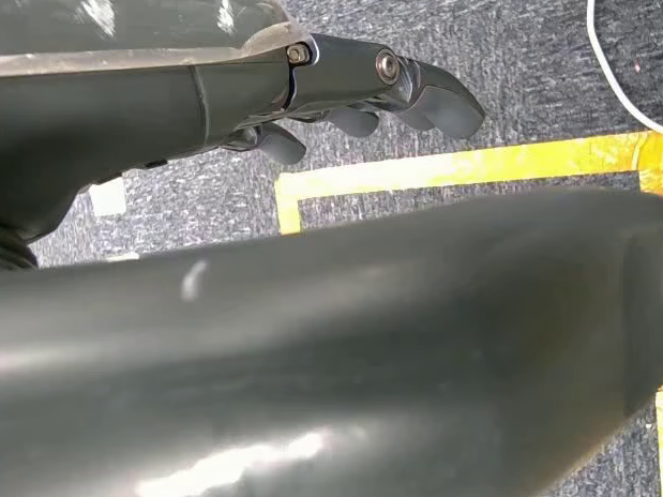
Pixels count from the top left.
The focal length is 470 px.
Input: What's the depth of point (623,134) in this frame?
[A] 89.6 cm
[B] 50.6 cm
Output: [B] 50.6 cm
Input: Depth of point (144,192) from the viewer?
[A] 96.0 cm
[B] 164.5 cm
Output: [A] 96.0 cm
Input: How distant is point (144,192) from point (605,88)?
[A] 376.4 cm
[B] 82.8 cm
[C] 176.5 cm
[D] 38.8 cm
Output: [B] 82.8 cm
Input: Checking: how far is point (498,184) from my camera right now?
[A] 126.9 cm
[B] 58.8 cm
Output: [B] 58.8 cm
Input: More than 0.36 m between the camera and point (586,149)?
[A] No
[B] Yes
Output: [B] Yes
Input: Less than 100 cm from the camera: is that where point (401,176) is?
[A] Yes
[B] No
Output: [A] Yes
